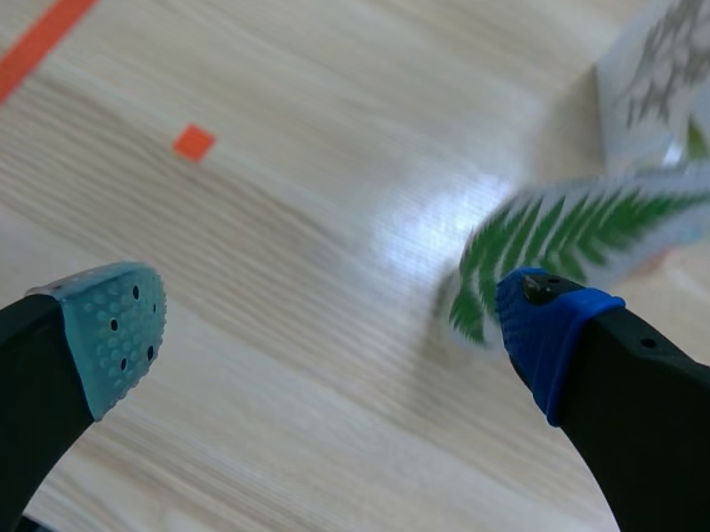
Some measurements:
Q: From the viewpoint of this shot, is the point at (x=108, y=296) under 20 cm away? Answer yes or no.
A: Yes.
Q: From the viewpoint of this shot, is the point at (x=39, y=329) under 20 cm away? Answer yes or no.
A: Yes.
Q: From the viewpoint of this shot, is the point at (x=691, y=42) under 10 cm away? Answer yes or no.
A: No.
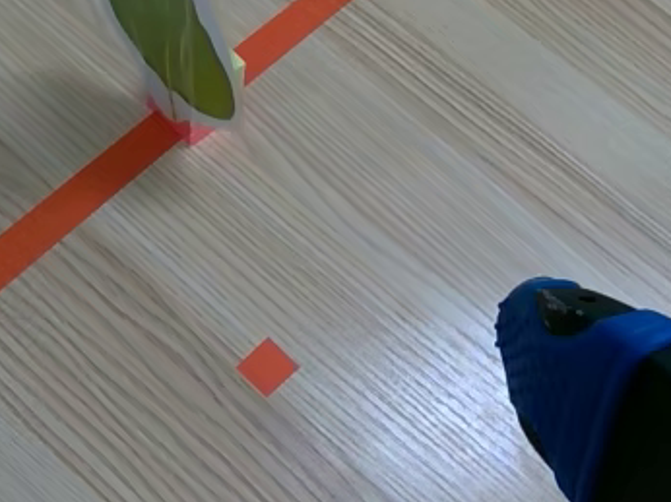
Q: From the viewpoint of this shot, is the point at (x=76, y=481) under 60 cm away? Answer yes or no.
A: Yes.
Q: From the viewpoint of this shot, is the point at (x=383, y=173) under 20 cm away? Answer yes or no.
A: No.
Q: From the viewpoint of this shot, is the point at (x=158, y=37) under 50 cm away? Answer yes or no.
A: Yes.
